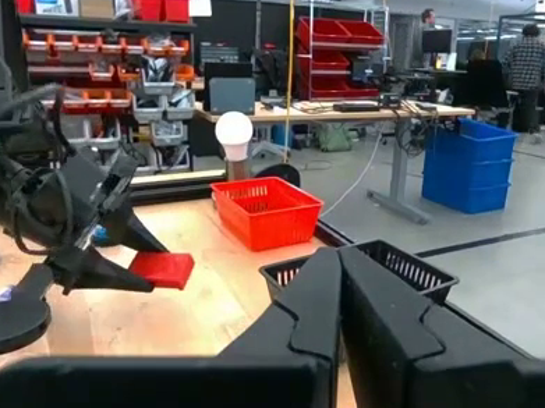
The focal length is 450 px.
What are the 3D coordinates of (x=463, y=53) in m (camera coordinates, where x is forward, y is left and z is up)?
(5.092, -2.222, 1.749)

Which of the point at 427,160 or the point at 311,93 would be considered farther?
the point at 311,93

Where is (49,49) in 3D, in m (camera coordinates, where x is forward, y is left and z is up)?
(2.344, 1.147, 0.800)

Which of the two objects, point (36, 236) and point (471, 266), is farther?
point (471, 266)

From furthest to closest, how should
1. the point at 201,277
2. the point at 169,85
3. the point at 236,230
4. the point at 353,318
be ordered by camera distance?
1. the point at 169,85
2. the point at 236,230
3. the point at 201,277
4. the point at 353,318

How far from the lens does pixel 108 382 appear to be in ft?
0.119

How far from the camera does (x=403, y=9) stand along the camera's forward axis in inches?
196.66

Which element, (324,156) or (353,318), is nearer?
(353,318)

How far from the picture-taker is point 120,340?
0.409 metres

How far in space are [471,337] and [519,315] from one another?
2.179 m

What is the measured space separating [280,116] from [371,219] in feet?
3.586

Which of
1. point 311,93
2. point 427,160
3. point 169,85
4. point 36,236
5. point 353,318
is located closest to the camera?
point 353,318

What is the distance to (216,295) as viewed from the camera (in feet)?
1.587

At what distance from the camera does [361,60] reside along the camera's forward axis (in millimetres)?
4663

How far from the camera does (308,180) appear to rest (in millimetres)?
3878

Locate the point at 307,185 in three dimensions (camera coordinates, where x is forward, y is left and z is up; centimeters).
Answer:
(374.4, -29.4, 15.3)

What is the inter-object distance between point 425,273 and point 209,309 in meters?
0.217

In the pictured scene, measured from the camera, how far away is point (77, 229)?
1.309 ft

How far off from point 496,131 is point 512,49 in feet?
8.052

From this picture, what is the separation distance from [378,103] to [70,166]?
2704 mm

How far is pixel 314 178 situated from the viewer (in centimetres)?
392.5

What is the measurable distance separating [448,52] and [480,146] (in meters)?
2.174

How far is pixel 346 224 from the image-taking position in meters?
2.903
